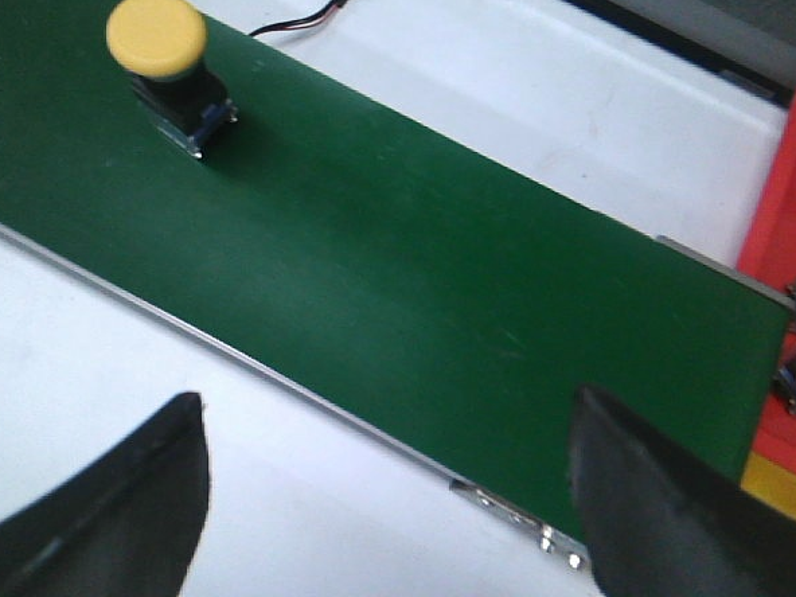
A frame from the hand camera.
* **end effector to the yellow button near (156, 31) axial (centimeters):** 18.0
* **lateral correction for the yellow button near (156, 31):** left
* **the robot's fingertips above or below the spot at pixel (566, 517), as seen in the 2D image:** above
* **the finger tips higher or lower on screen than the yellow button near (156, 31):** lower
